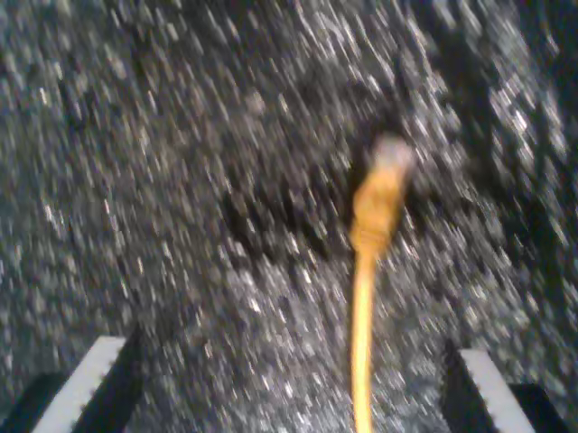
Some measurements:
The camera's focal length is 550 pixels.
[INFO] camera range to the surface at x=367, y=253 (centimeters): 19
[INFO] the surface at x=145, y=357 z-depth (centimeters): 21
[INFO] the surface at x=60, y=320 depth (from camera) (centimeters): 20
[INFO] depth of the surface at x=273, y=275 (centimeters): 20
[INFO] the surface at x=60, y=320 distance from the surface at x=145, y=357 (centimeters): 3
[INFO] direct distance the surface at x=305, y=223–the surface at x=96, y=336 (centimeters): 9
